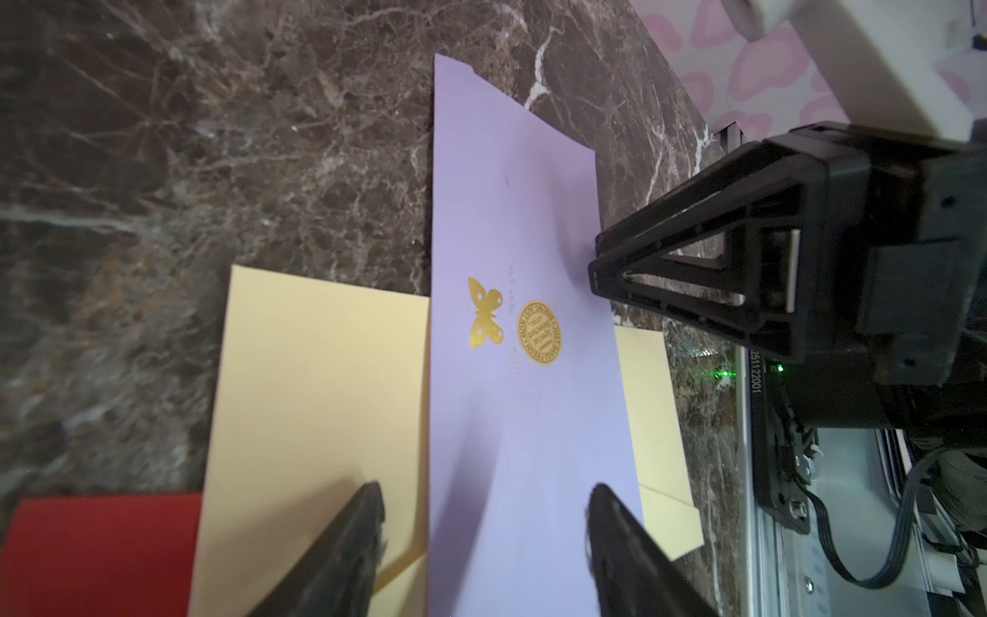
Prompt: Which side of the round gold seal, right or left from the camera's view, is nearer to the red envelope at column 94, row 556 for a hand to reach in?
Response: left

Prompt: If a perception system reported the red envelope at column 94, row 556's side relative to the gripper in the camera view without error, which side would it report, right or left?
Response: left

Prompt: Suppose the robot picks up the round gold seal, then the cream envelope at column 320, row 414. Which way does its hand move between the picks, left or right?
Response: left

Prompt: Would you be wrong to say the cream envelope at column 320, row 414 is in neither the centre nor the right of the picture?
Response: no

